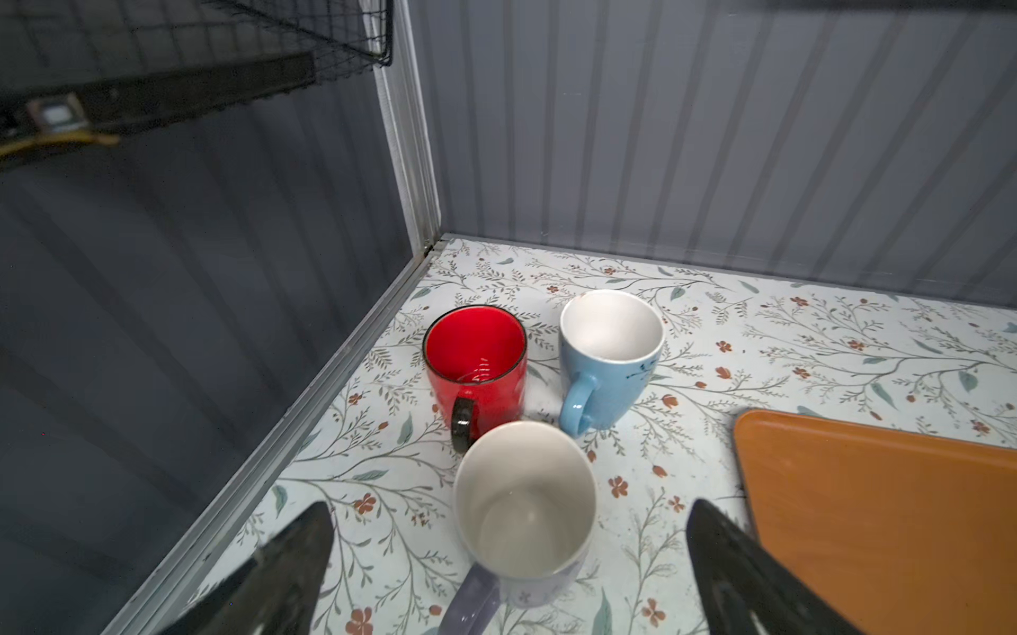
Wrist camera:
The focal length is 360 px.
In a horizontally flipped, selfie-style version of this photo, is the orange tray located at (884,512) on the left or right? left
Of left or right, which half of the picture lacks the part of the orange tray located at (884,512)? left
